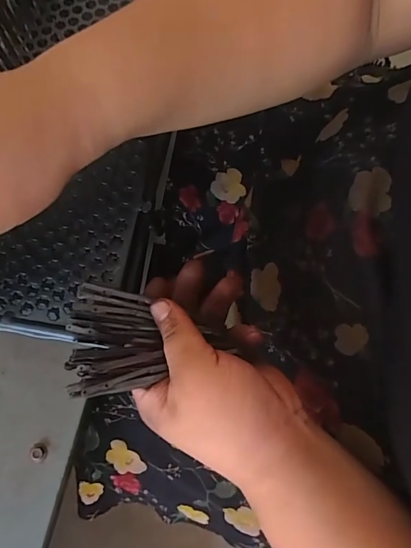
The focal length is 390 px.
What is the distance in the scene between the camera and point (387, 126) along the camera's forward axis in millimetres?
291

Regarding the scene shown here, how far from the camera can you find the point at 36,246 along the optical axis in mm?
256

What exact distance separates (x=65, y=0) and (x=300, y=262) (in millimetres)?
273

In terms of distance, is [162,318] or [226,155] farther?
[226,155]

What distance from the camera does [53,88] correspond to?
188mm

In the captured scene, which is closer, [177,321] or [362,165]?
[177,321]

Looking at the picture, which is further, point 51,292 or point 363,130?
point 363,130

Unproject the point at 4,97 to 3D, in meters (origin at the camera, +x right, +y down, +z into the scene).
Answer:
(-0.092, -0.080, 0.179)

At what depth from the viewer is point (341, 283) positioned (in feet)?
0.915

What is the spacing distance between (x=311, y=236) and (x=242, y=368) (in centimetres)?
13.6

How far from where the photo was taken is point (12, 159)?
0.177 m

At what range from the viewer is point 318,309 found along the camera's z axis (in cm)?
28.7

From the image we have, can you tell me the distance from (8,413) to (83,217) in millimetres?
182

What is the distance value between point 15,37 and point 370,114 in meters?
0.276

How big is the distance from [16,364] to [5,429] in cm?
5.2

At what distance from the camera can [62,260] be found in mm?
254

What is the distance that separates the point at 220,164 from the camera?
0.409 meters

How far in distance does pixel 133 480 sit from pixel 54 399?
0.397 feet

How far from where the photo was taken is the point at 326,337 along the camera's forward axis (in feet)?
0.919

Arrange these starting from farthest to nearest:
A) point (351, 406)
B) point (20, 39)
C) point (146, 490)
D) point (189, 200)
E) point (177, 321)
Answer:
point (189, 200) > point (146, 490) > point (20, 39) > point (351, 406) > point (177, 321)

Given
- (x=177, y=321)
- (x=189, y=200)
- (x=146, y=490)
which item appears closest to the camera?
(x=177, y=321)

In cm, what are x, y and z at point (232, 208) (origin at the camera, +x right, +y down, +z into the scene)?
(2.9, -7.1, 42.1)

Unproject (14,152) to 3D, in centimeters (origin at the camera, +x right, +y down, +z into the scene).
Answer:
(-8.6, -5.5, 17.7)
